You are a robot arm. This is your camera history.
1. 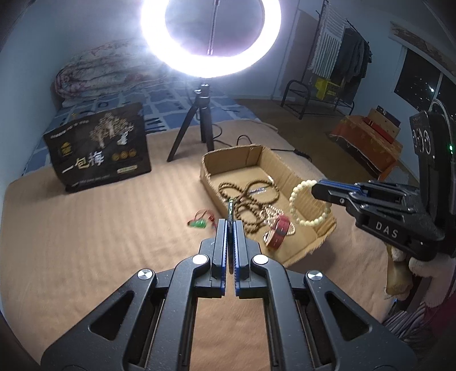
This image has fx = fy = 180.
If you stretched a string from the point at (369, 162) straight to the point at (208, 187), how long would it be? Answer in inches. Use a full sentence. Between the point at (369, 162) and the point at (208, 187), the distance is 66.1 inches.
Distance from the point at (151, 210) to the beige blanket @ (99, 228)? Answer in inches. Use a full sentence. The estimated distance from the point at (151, 210) to the beige blanket @ (99, 228) is 4.5 inches.
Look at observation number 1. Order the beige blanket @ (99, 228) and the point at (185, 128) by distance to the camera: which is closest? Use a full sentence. Measured from the camera, the closer of the beige blanket @ (99, 228) and the point at (185, 128) is the beige blanket @ (99, 228).
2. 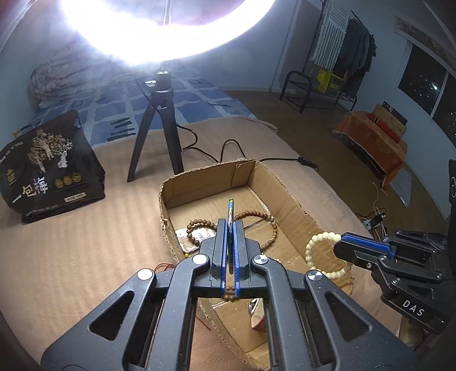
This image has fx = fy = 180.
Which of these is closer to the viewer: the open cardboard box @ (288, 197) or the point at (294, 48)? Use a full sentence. Depth-wise, of the open cardboard box @ (288, 197) and the point at (294, 48), the nearer is the open cardboard box @ (288, 197).
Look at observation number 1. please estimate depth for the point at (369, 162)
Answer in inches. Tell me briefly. The depth of the point at (369, 162) is 50.3 inches.
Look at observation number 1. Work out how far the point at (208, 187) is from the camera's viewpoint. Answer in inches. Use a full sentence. Seen from the camera, the point at (208, 187) lies at a depth of 13.8 inches.
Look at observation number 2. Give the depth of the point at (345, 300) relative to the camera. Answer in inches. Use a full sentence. The picture puts the point at (345, 300) at a depth of 1.8 inches.
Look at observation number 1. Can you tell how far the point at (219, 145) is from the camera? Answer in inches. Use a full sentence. The estimated depth of the point at (219, 145) from the camera is 19.9 inches.
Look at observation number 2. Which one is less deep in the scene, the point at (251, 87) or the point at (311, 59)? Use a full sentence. When the point at (251, 87) and the point at (311, 59) are compared by distance to the camera, the closer is the point at (311, 59).
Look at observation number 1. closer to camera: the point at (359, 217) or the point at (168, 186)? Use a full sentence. Depth-wise, of the point at (359, 217) and the point at (168, 186), the nearer is the point at (359, 217).
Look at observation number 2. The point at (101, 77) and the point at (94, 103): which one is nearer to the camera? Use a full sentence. Between the point at (101, 77) and the point at (94, 103), the one closer to the camera is the point at (94, 103).
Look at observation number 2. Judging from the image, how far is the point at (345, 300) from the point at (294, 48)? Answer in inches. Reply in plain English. Straight-line distance, the point at (345, 300) to the point at (294, 48): 91.9 inches.
